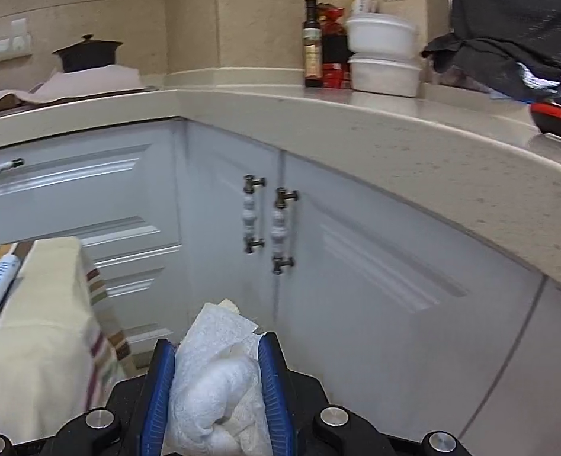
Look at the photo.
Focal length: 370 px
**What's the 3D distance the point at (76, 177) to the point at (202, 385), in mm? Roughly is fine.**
724 mm

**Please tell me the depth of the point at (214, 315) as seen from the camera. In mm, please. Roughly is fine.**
123 mm

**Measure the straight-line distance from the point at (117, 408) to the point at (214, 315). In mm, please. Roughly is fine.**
53 mm

